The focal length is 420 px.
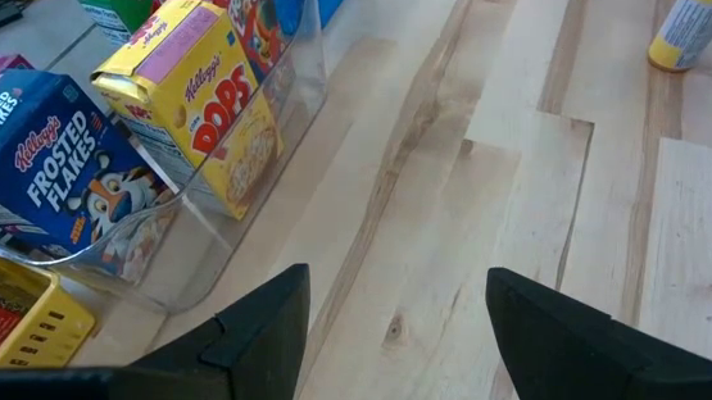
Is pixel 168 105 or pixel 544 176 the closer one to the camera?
pixel 168 105

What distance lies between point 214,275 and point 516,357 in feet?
0.77

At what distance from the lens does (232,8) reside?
265 millimetres

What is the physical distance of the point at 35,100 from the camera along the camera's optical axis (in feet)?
0.68

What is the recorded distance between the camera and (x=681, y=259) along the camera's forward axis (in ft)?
0.81

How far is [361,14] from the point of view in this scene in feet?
1.37

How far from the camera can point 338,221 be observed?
0.29m

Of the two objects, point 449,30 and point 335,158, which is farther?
point 449,30

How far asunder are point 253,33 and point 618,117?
0.28m

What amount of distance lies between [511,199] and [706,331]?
0.13 meters

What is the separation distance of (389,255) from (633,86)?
9.36 inches

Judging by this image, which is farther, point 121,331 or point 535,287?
point 121,331

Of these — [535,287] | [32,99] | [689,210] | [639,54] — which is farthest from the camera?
[639,54]

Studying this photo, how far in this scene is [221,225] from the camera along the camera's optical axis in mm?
301

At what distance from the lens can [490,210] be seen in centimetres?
28.1

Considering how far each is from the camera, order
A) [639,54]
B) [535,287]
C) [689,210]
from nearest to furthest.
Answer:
[535,287] < [689,210] < [639,54]

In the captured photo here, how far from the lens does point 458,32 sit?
1.259ft

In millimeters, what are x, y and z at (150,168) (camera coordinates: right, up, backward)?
(-136, 21, -277)

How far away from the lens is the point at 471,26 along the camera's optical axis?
38.7 centimetres

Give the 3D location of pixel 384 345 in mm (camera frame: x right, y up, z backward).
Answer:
(17, -86, -243)

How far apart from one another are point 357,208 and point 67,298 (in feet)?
0.61

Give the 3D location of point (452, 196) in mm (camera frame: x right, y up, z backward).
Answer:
(68, 2, -291)

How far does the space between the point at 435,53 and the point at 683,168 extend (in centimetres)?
21.0
